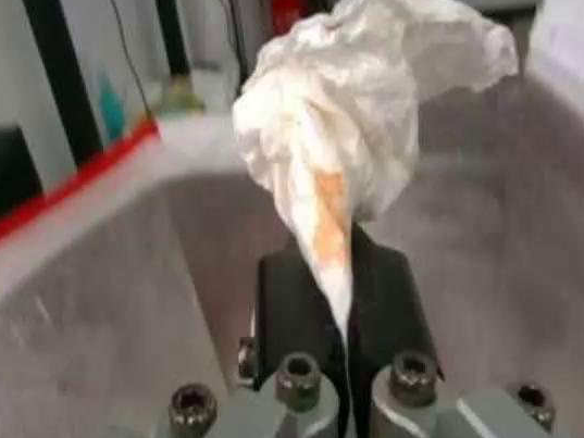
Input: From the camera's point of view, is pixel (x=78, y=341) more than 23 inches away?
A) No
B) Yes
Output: A
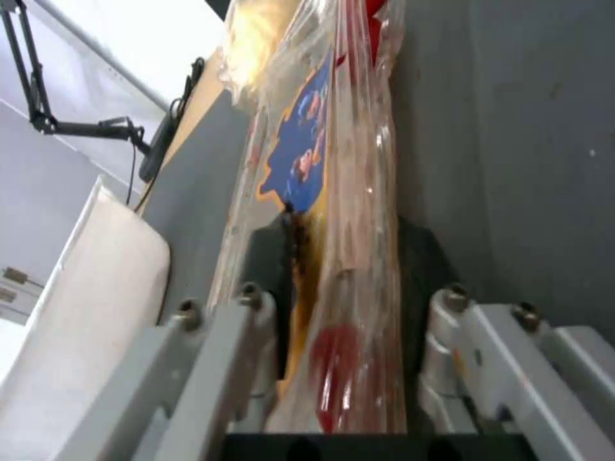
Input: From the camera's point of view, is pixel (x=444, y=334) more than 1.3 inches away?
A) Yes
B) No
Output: A
